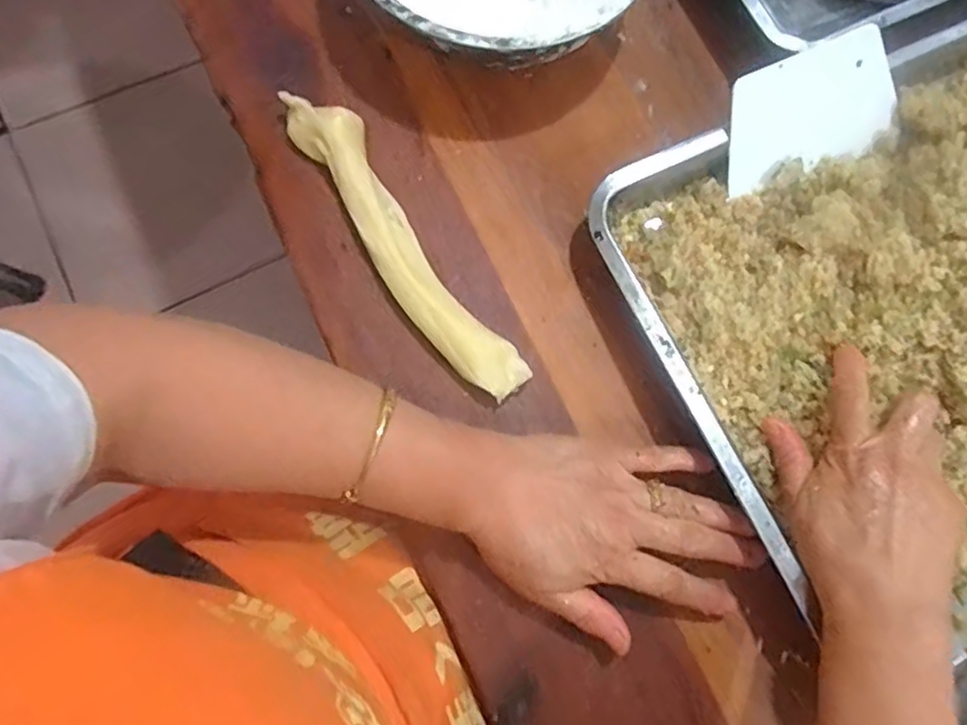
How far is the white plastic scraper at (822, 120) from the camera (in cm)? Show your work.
Edges: (729, 137), (893, 80)
Actual span ≈ 12.5 cm
Apparent span = √((893 - 729)² + (137 - 80)²) = 174 px
Focal length ≈ 670 px
Depth = focal length × actual span / apparent span = 670 × 12.5 / 174 = 48.1 cm
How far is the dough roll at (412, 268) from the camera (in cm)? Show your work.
Edges: (299, 97), (505, 400)
Actual span ≈ 25.0 cm
Apparent span = √((505 - 299)² + (400 - 97)²) = 366 px
Depth = focal length × actual span / apparent span = 670 × 25.0 / 366 = 45.8 cm
